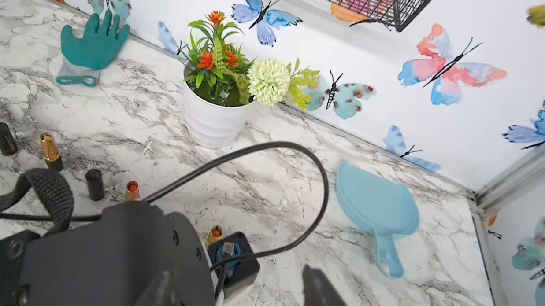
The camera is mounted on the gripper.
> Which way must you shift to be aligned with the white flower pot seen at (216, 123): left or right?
From what I can see, left.
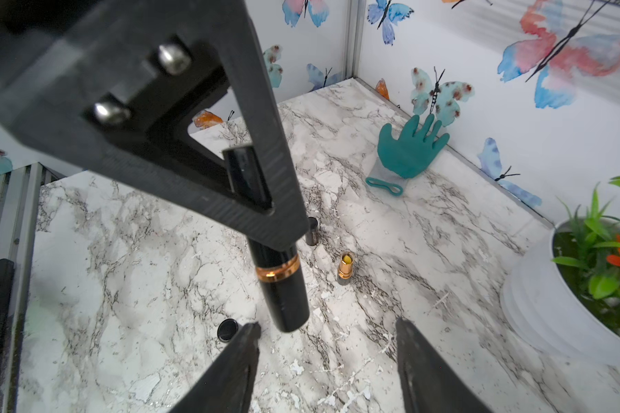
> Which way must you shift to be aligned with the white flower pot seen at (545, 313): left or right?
From what I can see, right.
